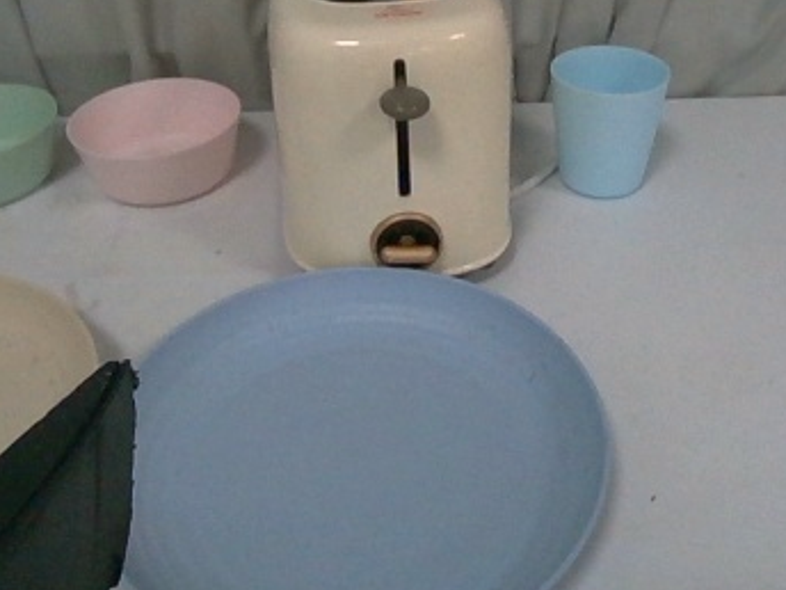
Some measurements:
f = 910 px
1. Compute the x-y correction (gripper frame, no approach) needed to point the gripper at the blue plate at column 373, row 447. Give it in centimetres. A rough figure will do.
2 left and 26 down
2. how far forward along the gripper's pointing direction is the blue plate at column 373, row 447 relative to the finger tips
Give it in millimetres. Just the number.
225
